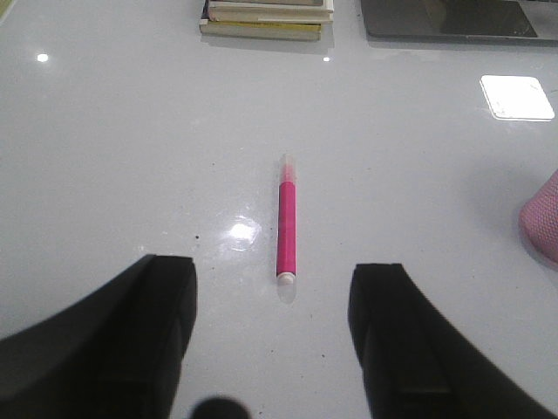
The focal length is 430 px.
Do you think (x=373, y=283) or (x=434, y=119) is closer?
(x=373, y=283)

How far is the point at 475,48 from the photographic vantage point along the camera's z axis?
1.811 ft

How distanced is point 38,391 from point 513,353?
350 mm

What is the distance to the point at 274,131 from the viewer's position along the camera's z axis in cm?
45.8

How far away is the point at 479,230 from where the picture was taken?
389 millimetres

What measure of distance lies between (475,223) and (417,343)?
1.130 feet

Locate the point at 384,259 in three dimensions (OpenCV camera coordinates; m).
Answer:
(0.090, 0.060, 0.369)

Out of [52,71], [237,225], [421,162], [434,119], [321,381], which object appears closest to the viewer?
[321,381]

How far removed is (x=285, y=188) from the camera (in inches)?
15.59

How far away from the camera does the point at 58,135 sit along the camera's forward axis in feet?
1.459

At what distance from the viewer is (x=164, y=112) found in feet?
1.544

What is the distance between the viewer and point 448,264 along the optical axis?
0.368 metres

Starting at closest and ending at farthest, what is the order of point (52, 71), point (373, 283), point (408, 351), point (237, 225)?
1. point (408, 351)
2. point (373, 283)
3. point (237, 225)
4. point (52, 71)

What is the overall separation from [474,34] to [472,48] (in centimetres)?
2.0

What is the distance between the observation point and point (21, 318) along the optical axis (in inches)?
13.02

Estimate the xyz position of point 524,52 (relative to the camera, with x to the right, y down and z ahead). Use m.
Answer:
(0.312, -0.175, 0.550)

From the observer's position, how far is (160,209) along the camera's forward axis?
393 mm

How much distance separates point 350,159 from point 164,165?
0.614 feet

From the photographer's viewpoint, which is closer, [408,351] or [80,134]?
[408,351]

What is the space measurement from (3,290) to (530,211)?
0.445 meters

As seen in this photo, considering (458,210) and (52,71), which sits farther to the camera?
(52,71)

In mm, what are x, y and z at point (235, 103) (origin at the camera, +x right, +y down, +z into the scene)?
(-50, -98, 482)

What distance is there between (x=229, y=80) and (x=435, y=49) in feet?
0.875
